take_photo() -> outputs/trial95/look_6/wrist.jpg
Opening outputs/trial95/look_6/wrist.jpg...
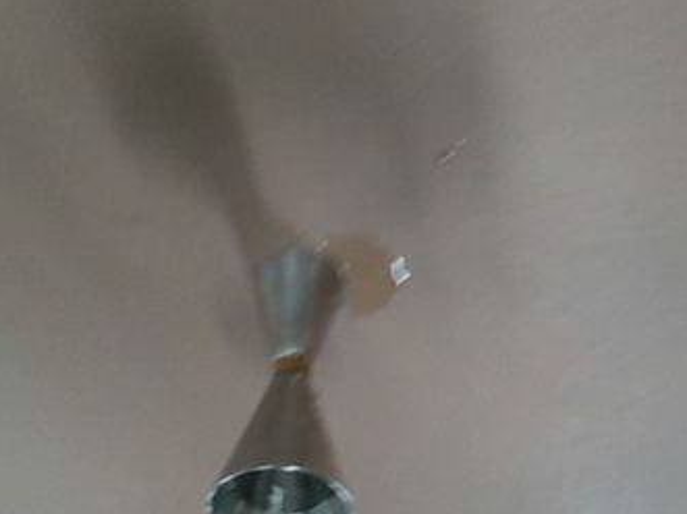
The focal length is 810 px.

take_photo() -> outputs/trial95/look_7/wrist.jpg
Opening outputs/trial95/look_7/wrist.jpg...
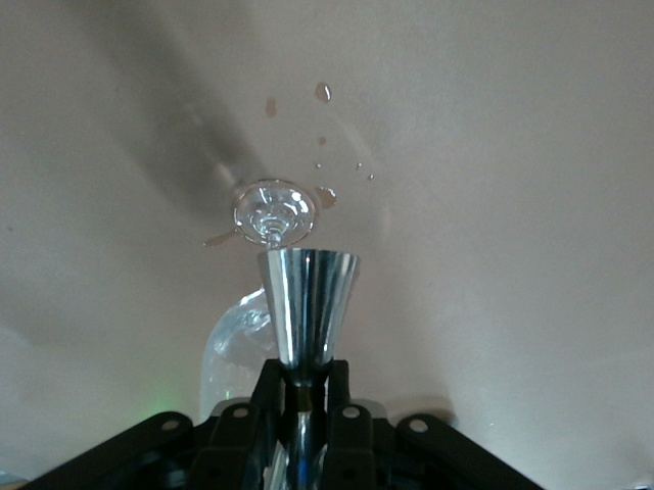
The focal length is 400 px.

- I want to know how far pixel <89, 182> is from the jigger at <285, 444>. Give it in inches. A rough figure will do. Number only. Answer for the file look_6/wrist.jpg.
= 5
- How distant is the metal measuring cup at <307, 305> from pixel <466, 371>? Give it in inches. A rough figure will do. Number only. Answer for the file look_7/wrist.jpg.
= 18
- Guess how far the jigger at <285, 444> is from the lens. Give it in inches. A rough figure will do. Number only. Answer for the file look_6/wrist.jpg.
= 10
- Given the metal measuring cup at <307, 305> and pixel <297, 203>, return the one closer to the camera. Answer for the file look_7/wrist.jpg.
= metal measuring cup at <307, 305>
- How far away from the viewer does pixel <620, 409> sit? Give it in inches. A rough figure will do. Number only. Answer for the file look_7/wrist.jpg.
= 27
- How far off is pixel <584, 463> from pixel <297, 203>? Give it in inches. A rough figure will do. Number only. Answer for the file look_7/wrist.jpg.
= 37
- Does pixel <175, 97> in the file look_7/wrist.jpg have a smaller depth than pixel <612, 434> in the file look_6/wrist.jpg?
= yes
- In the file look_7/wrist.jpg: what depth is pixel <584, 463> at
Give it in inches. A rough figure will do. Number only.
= 34
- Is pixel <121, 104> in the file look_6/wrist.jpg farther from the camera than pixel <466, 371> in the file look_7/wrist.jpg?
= no
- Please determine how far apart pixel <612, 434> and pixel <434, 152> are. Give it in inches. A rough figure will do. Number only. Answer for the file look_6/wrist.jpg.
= 8
